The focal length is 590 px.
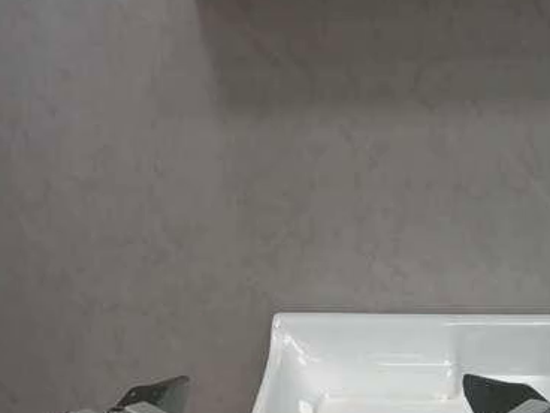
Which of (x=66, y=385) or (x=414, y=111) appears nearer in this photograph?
(x=414, y=111)

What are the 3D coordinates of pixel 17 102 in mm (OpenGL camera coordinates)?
(-294, 118, -691)

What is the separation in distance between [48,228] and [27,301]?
0.341ft

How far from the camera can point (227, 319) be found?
0.72 metres

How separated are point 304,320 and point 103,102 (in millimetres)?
338

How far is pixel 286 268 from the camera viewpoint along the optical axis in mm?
692

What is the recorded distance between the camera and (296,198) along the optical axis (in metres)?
0.67

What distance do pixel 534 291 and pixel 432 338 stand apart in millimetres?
132

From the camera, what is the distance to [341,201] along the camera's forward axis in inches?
26.24

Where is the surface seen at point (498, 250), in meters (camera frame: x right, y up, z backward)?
(0.255, -0.051, -0.657)

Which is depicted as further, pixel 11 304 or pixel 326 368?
pixel 11 304

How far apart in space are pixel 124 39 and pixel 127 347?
14.58 inches

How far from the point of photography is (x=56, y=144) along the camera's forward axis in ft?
2.28

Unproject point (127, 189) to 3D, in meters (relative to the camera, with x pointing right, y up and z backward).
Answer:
(-0.171, 0.019, -0.696)

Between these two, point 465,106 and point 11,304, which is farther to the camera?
point 11,304

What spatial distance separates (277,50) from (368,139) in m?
0.14

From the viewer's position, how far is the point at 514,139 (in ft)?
2.07

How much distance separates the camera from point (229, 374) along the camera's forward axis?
73.3 cm

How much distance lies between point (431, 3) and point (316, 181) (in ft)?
0.72

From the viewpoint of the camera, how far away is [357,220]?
0.67m

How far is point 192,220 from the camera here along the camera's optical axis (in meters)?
0.69
